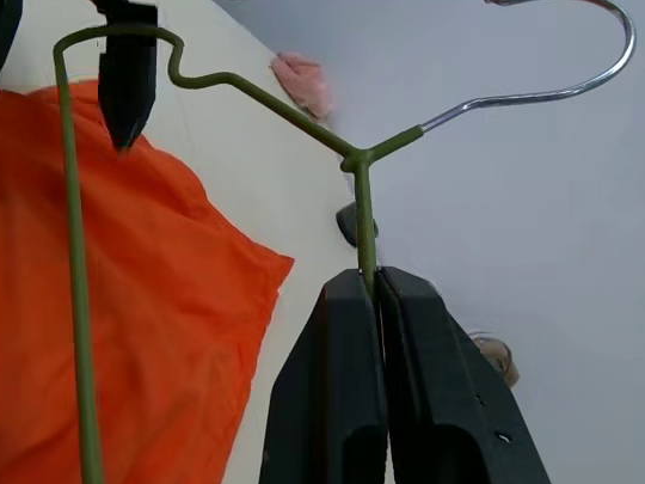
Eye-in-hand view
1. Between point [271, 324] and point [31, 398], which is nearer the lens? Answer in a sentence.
Point [31, 398] sits closer.
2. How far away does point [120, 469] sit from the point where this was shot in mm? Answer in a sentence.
It's about 216 mm away.
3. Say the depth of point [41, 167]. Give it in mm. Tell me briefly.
About 275 mm.
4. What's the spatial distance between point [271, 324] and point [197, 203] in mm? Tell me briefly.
Roughly 124 mm.
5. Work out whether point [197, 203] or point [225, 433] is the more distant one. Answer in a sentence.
My answer is point [197, 203].
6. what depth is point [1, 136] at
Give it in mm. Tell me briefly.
Looks like 262 mm.
